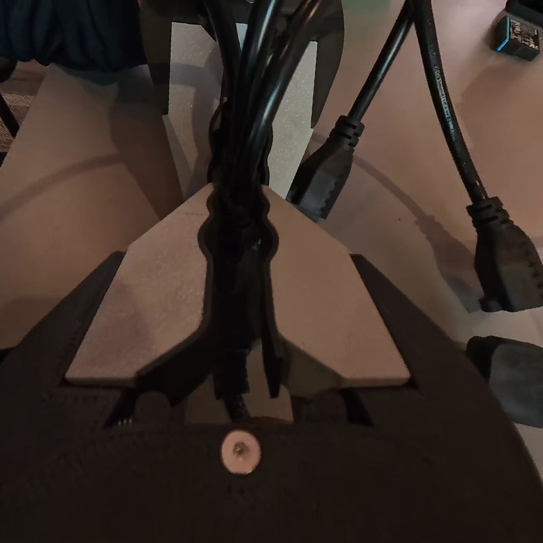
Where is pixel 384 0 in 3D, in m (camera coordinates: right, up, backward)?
(0.131, 0.324, -0.369)

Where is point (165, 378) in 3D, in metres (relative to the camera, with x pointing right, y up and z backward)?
(-0.022, -0.020, -0.069)

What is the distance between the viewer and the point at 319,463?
0.179ft

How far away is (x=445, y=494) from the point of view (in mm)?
54

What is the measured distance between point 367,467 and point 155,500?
1.17 inches

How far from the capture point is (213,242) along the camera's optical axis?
106mm

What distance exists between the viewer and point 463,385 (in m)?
0.071

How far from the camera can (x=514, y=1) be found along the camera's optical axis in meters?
0.388

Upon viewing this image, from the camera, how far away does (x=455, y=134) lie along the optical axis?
7.63 inches

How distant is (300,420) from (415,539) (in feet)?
0.064

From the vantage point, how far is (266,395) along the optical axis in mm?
180

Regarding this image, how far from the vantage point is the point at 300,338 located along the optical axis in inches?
2.96

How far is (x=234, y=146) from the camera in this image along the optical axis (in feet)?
0.380

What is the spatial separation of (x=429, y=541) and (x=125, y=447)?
0.042m

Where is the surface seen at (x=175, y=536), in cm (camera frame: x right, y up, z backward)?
(-1.3, -3.2, -4.7)
